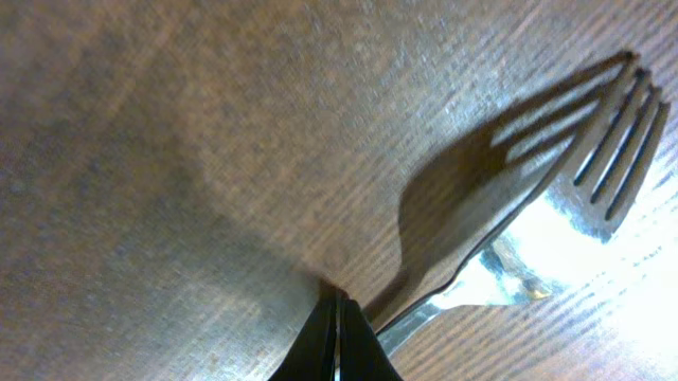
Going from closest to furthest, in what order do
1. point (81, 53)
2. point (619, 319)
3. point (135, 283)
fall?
1. point (81, 53)
2. point (135, 283)
3. point (619, 319)

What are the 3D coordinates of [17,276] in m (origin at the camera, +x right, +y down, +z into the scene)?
(-0.074, 0.020, 0.079)

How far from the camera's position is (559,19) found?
71mm

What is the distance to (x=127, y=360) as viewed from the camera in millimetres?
93

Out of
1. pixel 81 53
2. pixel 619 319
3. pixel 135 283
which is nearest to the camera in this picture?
pixel 81 53

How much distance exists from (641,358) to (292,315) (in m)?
0.126

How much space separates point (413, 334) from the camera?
103 millimetres

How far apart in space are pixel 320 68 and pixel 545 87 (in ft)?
0.166

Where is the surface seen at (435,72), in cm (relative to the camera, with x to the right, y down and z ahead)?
(2.1, -2.5, 7.2)

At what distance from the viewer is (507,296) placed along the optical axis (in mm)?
90

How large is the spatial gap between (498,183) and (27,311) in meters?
0.120

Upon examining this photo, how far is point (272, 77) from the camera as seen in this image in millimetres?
69

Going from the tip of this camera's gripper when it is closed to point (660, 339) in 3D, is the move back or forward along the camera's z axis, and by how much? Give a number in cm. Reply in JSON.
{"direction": "forward", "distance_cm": 2.4}

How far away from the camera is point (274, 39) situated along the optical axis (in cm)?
6.6

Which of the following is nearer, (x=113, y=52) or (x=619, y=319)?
(x=113, y=52)

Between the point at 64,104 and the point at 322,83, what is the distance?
5.0cm

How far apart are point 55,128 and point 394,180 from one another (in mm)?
71

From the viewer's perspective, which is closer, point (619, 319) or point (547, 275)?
point (547, 275)

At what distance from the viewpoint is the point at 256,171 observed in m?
0.076

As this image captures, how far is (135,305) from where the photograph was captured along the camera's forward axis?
86 mm

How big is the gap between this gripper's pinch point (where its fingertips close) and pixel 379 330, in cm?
1.5

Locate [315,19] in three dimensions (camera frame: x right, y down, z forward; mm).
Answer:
(-4, -32, 65)

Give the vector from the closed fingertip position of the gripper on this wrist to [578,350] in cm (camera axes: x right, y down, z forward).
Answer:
(8.3, 2.0, 2.1)

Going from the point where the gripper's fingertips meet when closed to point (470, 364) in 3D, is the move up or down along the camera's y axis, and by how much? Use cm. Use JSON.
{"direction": "down", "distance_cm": 2.2}

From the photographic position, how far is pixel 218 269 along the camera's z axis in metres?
0.085

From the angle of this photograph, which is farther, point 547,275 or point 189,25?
point 547,275

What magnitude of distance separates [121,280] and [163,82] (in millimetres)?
50
